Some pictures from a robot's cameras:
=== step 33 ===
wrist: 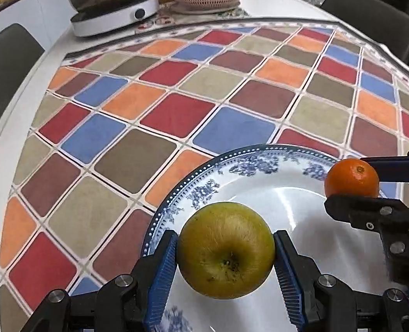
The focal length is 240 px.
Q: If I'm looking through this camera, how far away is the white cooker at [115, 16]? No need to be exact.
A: About 18 inches from the camera.
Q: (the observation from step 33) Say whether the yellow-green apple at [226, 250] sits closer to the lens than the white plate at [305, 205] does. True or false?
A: true
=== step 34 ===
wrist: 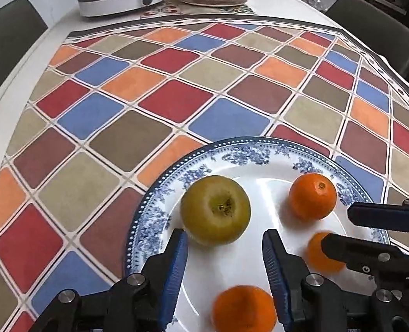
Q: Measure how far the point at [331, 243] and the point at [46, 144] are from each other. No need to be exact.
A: approx 11 inches
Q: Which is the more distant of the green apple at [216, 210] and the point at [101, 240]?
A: The point at [101, 240].
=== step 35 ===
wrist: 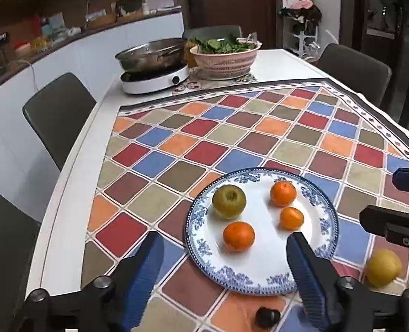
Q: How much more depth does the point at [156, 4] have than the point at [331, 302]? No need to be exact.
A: Approximately 63 inches.
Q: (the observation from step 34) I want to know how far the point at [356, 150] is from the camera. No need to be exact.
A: 9 inches from the camera.
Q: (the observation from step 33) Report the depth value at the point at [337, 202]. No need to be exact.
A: The camera is 5 inches from the point at [337, 202].
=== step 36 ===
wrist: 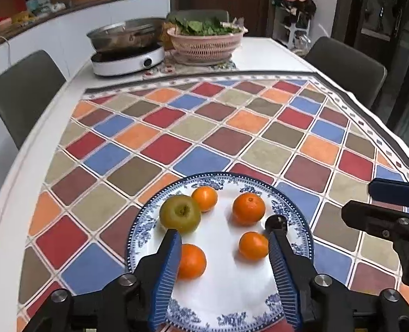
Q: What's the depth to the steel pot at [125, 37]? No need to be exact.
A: Roughly 23 inches from the viewpoint.
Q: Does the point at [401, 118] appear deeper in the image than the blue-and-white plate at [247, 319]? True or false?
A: true
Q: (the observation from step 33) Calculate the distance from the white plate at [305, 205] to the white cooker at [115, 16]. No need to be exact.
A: Looks like 22 inches.
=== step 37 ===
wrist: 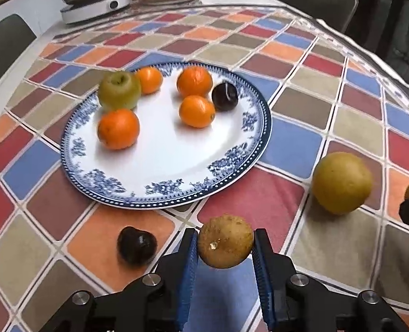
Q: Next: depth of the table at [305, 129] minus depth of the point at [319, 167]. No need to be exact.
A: It's 3 inches deeper.
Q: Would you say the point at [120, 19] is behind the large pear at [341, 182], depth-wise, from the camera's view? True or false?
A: true
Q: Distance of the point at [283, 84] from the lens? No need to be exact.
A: That's 11 inches.
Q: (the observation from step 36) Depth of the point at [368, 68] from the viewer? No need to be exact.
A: 23 inches or so.
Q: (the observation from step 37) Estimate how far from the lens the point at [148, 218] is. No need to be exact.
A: Looks like 7 inches.
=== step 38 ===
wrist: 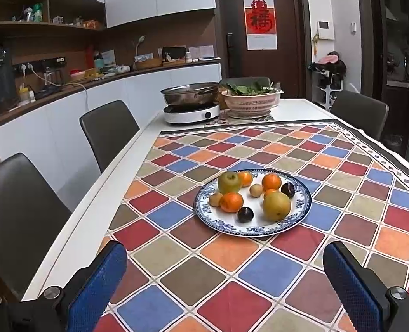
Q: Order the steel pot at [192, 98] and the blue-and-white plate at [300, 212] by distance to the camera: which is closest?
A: The blue-and-white plate, it seems.
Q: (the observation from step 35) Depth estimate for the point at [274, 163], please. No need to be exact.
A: 17 inches.
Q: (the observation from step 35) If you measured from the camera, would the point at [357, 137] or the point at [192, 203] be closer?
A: The point at [192, 203], I think.
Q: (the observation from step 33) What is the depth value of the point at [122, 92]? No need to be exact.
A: Somewhere near 12 inches.
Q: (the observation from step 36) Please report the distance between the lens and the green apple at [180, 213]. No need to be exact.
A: Approximately 10 inches.
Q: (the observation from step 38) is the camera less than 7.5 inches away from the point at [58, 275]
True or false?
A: false
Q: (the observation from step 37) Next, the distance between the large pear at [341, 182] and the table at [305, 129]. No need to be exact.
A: roughly 4 inches
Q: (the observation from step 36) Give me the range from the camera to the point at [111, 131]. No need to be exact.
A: I'd estimate 18 inches.
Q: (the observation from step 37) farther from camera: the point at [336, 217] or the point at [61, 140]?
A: It's the point at [61, 140].
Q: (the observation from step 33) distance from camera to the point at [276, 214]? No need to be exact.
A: The depth is 7 inches.
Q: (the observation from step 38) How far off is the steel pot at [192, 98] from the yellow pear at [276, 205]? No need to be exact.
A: It's about 27 inches.
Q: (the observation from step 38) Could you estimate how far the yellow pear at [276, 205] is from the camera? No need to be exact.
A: Looks like 14 inches.
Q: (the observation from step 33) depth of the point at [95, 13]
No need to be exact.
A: Somewhere near 18 inches.
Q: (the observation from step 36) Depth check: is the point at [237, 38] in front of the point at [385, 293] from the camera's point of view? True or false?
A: false
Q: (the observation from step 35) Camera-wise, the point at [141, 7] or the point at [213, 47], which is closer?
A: The point at [213, 47] is closest.
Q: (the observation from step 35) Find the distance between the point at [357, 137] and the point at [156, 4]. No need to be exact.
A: About 77 inches apart.
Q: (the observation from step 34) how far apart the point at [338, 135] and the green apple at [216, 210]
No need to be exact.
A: Around 8 inches, point to point.
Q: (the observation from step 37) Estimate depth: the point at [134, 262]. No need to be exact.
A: 6 inches.
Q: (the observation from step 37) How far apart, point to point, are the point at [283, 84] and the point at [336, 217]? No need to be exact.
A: I get 8 inches.
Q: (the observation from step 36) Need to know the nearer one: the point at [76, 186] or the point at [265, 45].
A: The point at [76, 186] is nearer the lens.
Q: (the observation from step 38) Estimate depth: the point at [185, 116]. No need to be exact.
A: About 37 inches.
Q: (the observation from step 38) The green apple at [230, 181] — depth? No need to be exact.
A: Depth: 18 inches.
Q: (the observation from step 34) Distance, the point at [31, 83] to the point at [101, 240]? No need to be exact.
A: They're about 13 inches apart.
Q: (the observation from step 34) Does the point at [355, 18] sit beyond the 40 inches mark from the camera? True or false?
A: false
